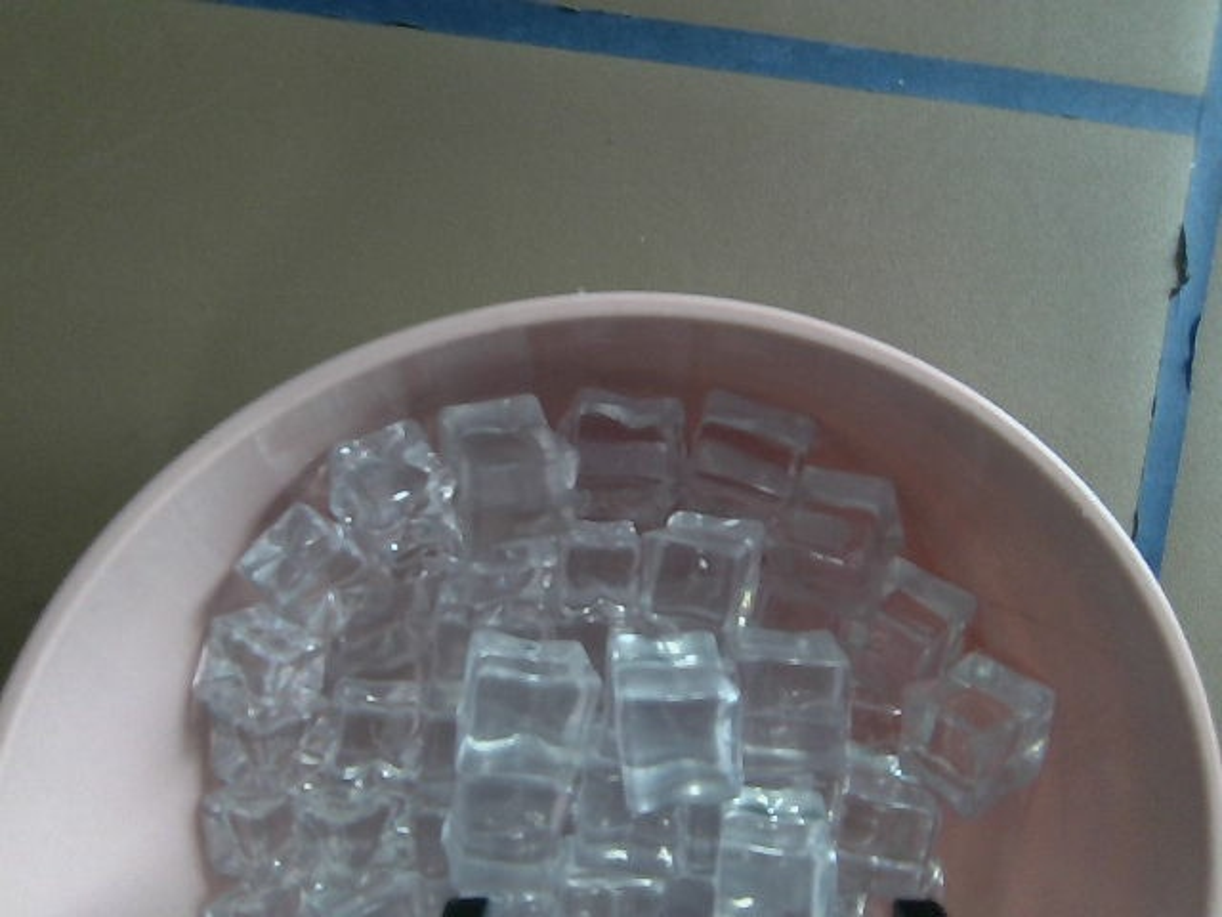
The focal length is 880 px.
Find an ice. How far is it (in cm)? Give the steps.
Position in the image: (978, 725)
Edges: (903, 697), (1040, 769)
Apparent span = √((1040 − 903)² + (769 − 697)²) = 155 px
Actual span ≈ 3.0 cm
Depth = focal length × actual span / apparent span = 880 × 3.0 / 155 = 17.0 cm
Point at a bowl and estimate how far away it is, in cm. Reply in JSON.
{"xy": [1114, 835], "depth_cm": 16.5}
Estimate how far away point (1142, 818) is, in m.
0.158
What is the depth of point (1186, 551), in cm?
24.8
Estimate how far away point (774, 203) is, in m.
0.226
